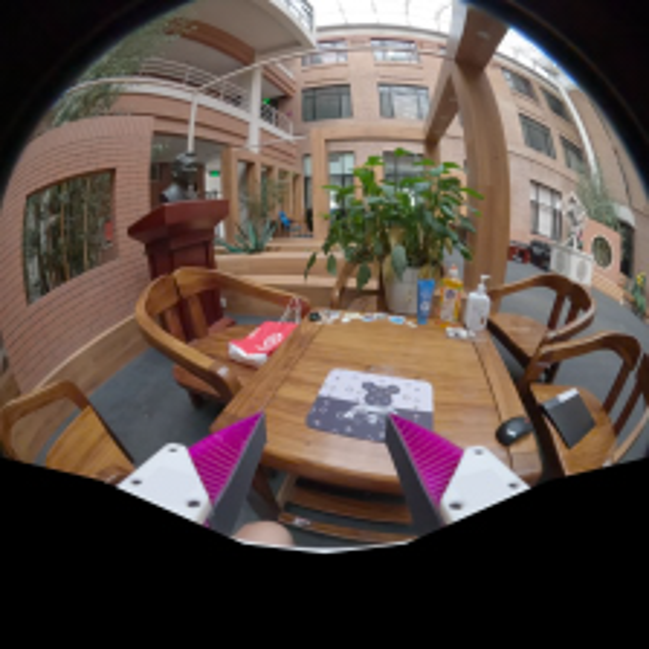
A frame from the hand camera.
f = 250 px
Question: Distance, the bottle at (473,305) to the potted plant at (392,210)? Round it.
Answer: 0.65 metres.

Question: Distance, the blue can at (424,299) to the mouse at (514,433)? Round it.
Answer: 0.57 metres.

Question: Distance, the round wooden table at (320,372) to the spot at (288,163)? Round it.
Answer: 8.21 metres.

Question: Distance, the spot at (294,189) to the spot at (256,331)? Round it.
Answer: 7.85 metres.

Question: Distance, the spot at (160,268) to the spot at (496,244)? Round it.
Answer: 2.45 metres.

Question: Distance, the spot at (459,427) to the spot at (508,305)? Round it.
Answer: 2.88 metres.

